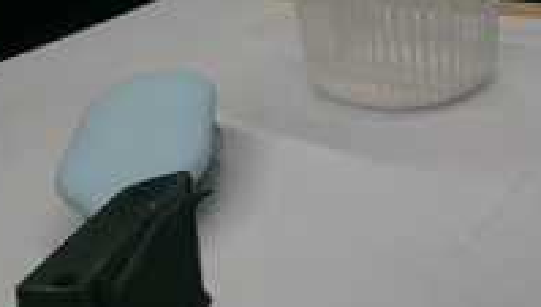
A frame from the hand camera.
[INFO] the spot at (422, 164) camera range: 29 cm
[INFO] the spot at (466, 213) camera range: 25 cm
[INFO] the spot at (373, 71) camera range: 33 cm
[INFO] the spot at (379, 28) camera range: 32 cm
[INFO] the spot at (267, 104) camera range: 39 cm
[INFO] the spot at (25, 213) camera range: 33 cm
